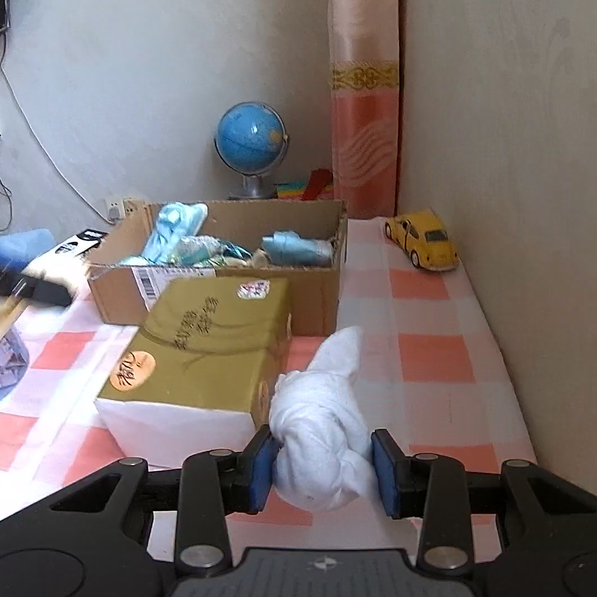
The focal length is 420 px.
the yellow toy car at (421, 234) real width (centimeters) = 4.9
